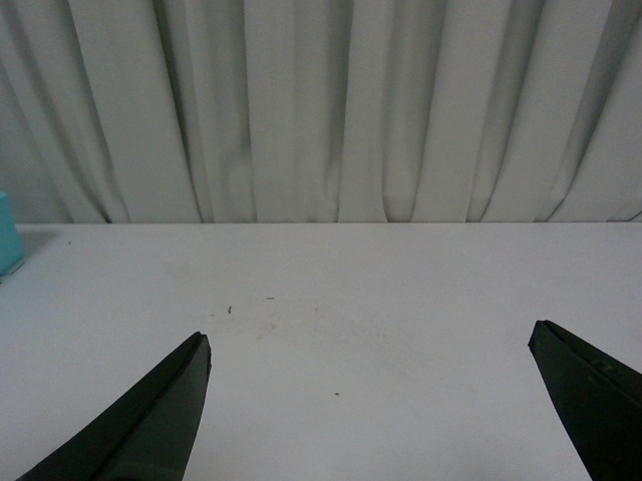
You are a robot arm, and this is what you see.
Operator: Find the depth of the surface at (604, 159). Answer in mm. A rough figure will do. Digits only.
Robot: 592
Operator: Under 1000 mm from the camera, the bin at (8, 235)? Don't guess: give "null" if it isn't shown.
Robot: Yep.
Operator: Depth estimate for the surface at (417, 168), please. Answer in mm. A rough figure will do. Digits only.
Robot: 614
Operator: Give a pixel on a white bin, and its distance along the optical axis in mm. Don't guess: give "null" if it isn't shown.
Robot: null
